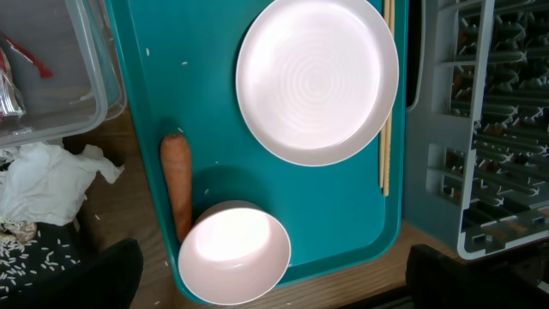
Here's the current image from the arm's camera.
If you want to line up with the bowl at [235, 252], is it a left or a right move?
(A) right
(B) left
(B)
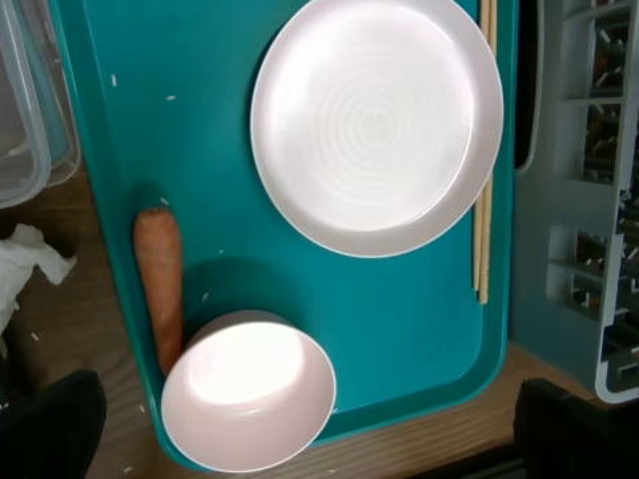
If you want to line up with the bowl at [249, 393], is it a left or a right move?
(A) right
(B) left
(B)
